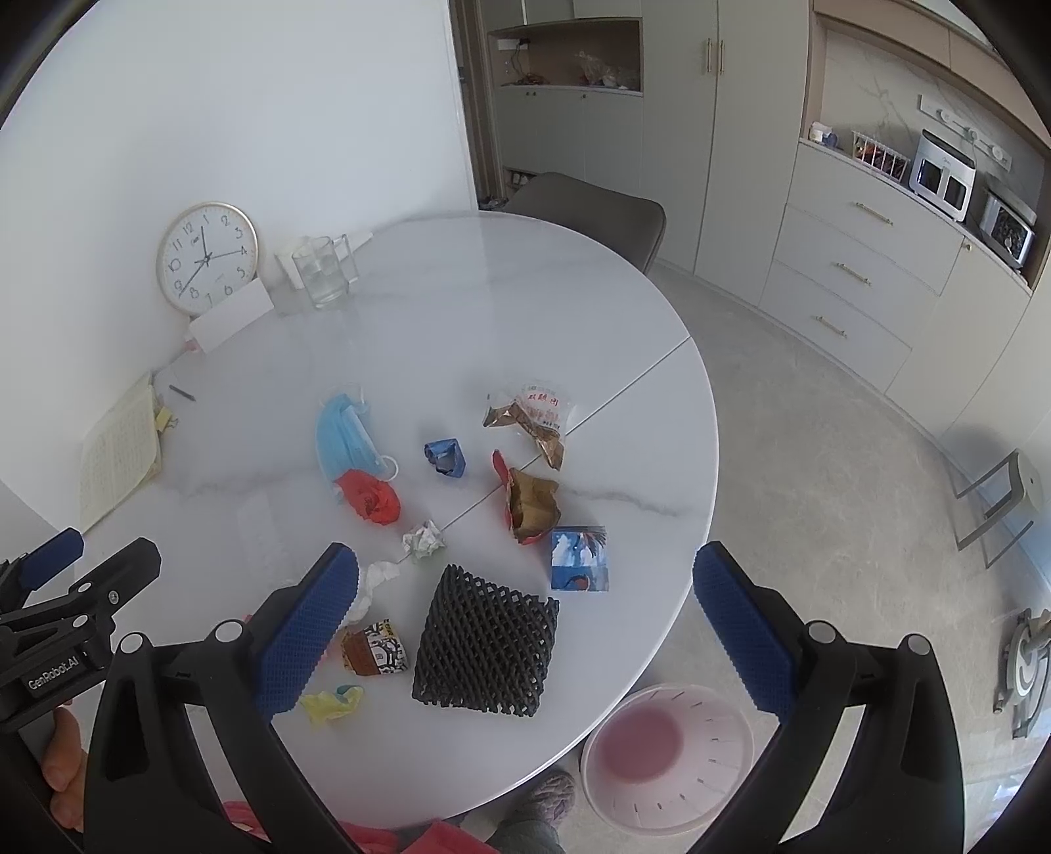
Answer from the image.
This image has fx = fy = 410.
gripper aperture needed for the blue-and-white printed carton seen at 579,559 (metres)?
About 0.050 metres.

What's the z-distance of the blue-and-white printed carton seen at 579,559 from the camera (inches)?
About 13.6 inches.

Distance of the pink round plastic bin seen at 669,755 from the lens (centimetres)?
About 55.0 centimetres.

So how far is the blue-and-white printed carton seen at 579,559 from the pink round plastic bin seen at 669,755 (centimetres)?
About 58.4 centimetres.

